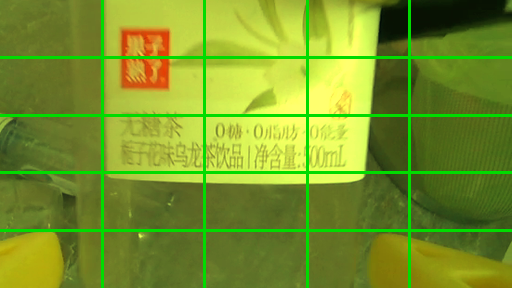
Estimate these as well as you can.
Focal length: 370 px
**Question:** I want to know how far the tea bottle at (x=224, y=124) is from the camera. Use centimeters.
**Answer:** 7.3

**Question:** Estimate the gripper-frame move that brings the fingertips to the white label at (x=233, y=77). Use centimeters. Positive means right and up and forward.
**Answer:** +0.3, +4.7, -0.1

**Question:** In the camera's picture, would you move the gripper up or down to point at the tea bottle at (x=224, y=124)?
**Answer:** up

